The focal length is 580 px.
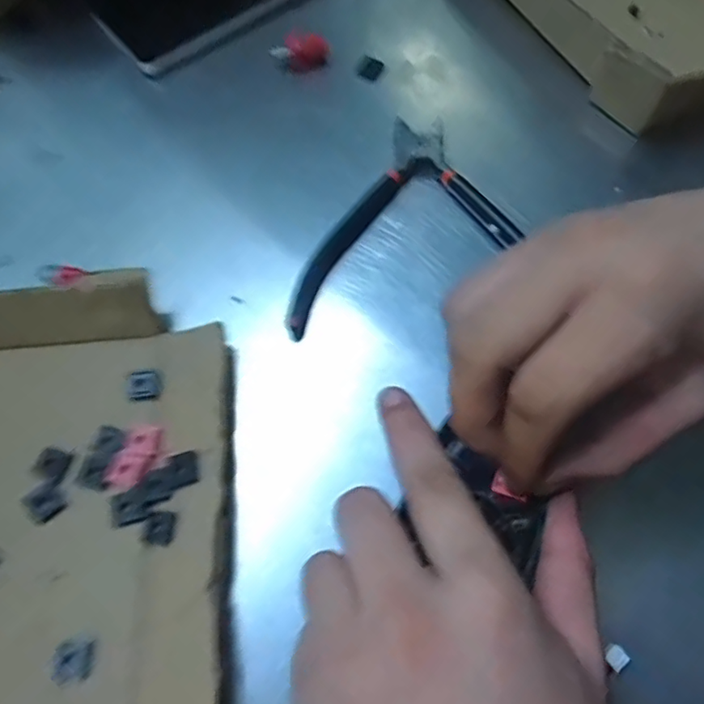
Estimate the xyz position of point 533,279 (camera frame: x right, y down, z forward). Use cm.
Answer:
(5.7, -2.3, 18.3)

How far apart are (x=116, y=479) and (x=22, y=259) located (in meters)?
0.142

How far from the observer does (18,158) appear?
1.124 feet

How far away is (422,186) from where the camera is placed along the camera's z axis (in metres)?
0.308

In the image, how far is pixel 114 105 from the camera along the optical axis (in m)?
0.354

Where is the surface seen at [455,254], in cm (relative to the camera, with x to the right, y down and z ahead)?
(5.3, -5.0, 29.8)

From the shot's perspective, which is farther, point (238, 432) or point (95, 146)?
point (95, 146)

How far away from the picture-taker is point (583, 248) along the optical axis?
0.177m

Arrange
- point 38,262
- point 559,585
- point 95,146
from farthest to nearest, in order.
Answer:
point 95,146 → point 38,262 → point 559,585

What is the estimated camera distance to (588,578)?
19.2 cm

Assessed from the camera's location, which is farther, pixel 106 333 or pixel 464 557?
pixel 106 333

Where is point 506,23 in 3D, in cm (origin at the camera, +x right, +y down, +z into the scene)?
(9.8, -20.9, 36.7)

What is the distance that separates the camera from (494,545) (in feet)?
0.571

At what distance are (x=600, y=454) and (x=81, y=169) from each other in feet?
1.036

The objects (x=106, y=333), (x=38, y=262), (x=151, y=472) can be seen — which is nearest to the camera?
(x=151, y=472)

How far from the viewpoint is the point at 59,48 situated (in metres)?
0.365

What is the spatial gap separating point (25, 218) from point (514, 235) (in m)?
0.267

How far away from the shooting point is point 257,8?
379mm

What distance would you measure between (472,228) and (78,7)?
291 mm

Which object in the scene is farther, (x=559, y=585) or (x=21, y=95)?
(x=21, y=95)

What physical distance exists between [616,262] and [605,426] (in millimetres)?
60

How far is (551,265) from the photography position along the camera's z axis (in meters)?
0.180

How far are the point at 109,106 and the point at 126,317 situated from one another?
16.6 centimetres
